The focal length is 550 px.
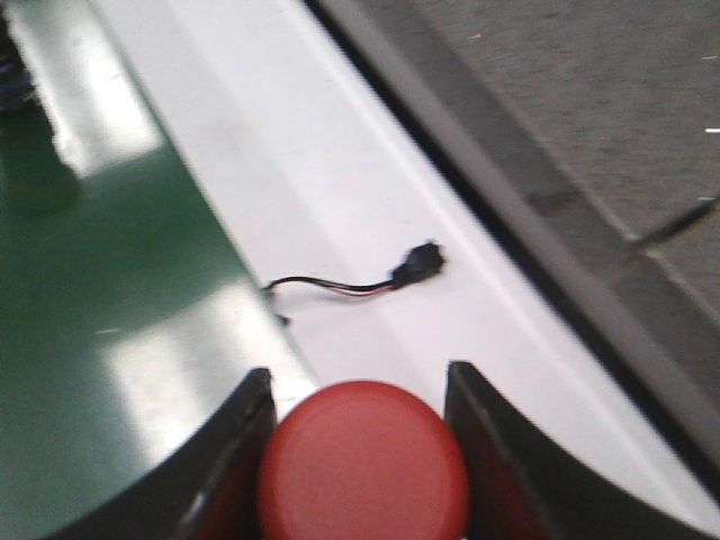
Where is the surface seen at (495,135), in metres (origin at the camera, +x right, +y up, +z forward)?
(0.086, 0.075, 0.343)

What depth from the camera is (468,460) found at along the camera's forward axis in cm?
9.8

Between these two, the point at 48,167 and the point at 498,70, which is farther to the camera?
the point at 498,70

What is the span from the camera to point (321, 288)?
0.338 metres

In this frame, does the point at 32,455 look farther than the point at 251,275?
No

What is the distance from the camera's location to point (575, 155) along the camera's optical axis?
30.9 centimetres

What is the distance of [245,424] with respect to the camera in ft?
0.295

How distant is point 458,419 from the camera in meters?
0.103

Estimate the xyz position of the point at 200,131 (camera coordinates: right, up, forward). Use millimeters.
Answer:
(-109, 88, 389)

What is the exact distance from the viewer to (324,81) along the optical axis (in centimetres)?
44.3

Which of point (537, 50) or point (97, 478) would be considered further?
point (537, 50)

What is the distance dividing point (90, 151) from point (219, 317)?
11.9 cm

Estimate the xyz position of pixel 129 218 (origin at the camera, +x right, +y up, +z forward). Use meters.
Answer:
(-0.110, 0.019, 0.271)

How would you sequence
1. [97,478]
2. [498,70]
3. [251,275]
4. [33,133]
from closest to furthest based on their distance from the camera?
[97,478] → [251,275] → [33,133] → [498,70]

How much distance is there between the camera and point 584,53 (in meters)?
0.359

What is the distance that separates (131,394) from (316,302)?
0.128 metres

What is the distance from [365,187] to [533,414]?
0.184 metres

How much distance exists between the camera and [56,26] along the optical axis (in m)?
0.334

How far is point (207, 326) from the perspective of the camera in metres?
0.247

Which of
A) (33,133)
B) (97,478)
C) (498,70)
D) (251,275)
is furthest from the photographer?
(498,70)

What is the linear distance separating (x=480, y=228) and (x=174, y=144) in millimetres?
210

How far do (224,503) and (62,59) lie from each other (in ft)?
1.059

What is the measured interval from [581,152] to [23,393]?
0.294 m
